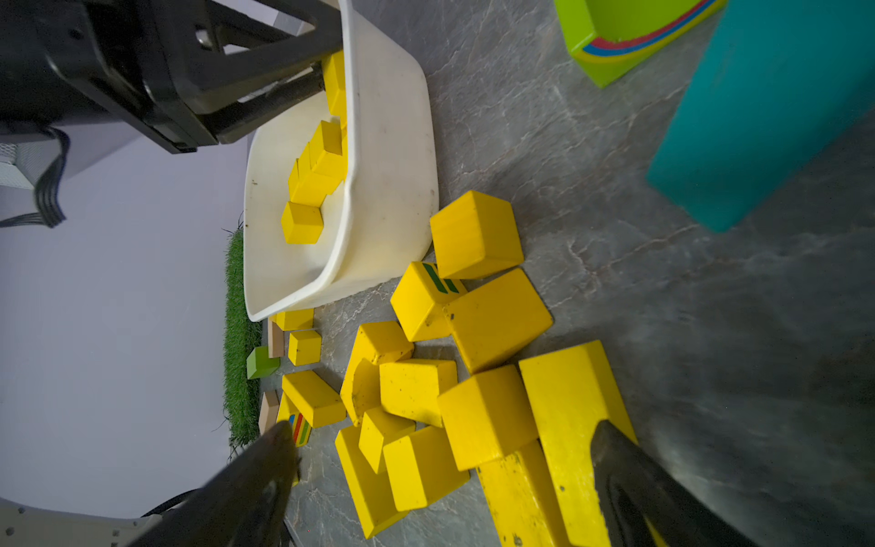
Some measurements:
### If you want to line up with the yellow building blocks at (488, 415), is it a left or a right move?
Right.

### If you want to line up with the tub at (393, 142), is it a left or a right move?
Left.

### If I want the jaws centered on the tub at (393, 142) vertically in the wrist view, how far up or down do I go? In cm, please.
7.0 centimeters up.

### Would the gripper still be short of the yellow building blocks at (488, 415) after advancing 5 centimeters in the direction it points? Return a boolean.
False

